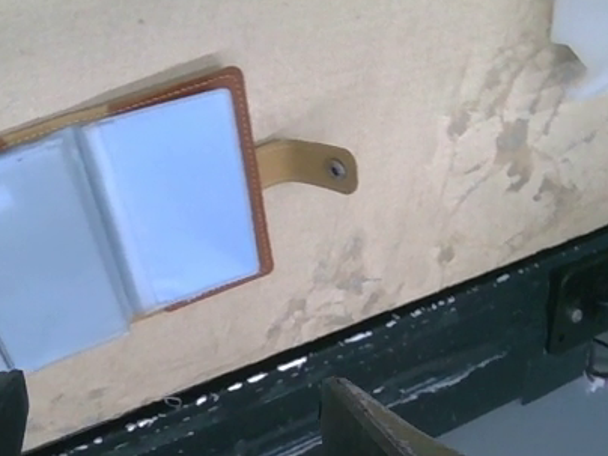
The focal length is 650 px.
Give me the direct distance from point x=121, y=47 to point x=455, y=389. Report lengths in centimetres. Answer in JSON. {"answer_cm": 32.0}
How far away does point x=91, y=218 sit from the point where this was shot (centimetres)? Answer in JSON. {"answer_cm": 25.8}
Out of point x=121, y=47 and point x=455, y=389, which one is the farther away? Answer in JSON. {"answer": "point x=455, y=389"}
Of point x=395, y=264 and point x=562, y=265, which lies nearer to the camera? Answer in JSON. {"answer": "point x=395, y=264"}
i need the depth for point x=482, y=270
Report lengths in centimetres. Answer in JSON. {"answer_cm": 43.2}
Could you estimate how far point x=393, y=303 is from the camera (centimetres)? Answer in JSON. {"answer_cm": 39.8}
